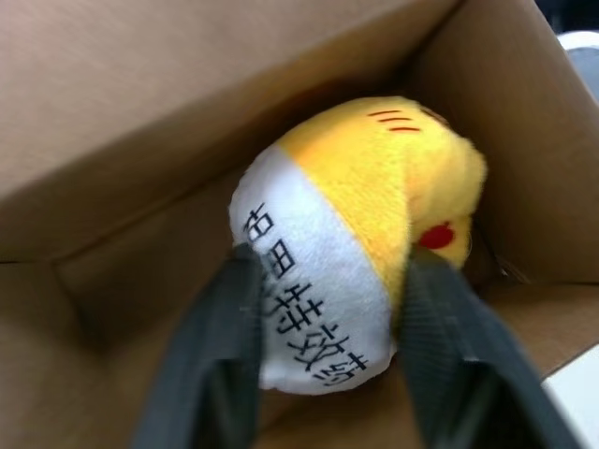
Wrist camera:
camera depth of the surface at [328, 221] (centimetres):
8
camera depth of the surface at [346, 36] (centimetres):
7
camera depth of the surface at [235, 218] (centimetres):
10
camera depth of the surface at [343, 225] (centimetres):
8
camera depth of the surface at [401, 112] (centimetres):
9
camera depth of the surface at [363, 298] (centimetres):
8
